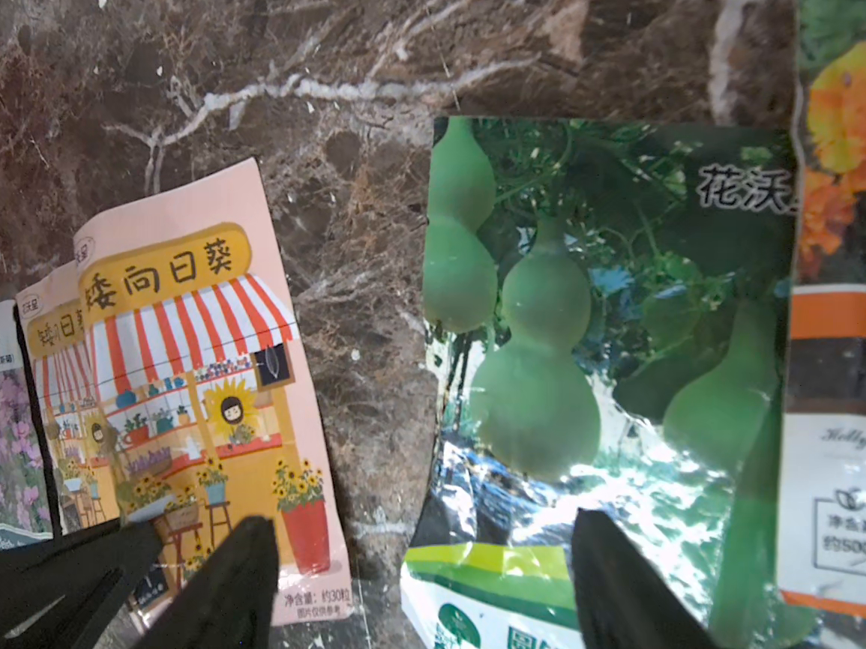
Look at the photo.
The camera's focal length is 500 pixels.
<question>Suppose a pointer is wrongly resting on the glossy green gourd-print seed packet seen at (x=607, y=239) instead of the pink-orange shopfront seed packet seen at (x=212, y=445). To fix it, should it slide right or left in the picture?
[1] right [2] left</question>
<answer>[2] left</answer>
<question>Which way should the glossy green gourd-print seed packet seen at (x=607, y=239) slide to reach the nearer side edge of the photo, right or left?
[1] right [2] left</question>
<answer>[1] right</answer>
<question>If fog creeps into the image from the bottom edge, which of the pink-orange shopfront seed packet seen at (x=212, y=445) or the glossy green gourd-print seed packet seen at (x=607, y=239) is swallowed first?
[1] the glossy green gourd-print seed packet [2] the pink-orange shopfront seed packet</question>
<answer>[2] the pink-orange shopfront seed packet</answer>
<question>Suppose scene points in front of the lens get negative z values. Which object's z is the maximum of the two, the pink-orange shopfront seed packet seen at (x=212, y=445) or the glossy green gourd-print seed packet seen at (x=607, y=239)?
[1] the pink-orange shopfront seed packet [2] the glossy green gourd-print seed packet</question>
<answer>[2] the glossy green gourd-print seed packet</answer>
